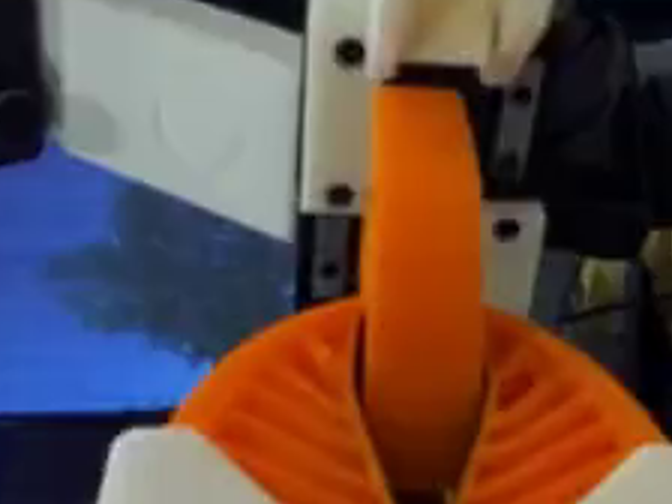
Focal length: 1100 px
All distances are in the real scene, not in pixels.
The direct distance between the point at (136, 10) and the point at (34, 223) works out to 2.10m.
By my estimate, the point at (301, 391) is 0.17m from the camera.
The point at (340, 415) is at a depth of 0.17m.
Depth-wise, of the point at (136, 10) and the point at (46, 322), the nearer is the point at (136, 10).
